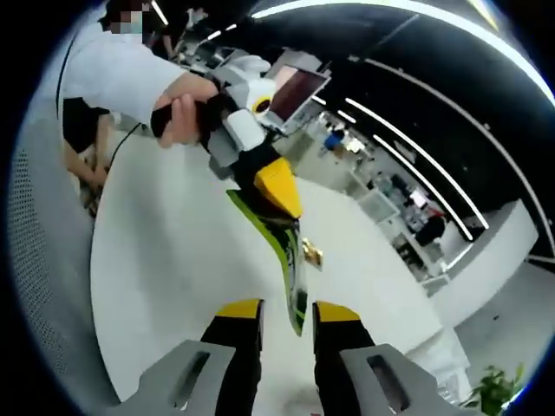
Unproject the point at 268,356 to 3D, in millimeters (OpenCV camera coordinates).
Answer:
(-25, 171, 174)

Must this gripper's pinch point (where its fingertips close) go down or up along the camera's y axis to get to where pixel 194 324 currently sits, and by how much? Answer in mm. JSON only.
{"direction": "down", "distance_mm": 63}

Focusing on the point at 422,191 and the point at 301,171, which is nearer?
the point at 301,171

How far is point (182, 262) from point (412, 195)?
4.790 meters

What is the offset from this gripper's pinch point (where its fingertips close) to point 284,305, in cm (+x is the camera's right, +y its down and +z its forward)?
(-1.7, 7.8, 12.5)

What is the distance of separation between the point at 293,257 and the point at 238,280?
0.141 m

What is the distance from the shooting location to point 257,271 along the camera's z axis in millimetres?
272

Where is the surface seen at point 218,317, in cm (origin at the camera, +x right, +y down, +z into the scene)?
(-3.7, 5.3, 8.0)

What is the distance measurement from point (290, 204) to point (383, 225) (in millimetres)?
2298

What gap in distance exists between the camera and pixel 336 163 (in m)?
2.564

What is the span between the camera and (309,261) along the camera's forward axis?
0.372 meters

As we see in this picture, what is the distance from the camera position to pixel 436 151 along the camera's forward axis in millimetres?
2958

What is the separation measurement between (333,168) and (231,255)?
256.1 centimetres

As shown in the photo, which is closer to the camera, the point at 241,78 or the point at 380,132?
the point at 241,78

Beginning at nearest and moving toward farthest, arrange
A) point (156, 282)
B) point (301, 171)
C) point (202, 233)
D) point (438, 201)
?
point (156, 282), point (202, 233), point (301, 171), point (438, 201)

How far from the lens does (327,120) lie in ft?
14.482

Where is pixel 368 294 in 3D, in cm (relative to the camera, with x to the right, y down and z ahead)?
(21.1, 20.6, 42.1)

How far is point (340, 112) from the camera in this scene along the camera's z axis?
165.75 inches

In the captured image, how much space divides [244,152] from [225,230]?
0.190 metres

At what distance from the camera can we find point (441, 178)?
10.721ft

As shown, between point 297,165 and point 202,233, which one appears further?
point 297,165

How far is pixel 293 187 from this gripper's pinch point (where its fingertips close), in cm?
7.9

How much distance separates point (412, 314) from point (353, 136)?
187.32 inches

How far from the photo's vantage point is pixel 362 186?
242.2 cm

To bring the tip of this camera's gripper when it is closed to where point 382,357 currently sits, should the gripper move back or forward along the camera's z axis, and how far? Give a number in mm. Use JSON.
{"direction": "back", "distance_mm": 80}

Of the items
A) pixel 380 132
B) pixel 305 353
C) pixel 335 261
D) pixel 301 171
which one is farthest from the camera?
pixel 380 132

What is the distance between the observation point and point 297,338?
0.712 ft
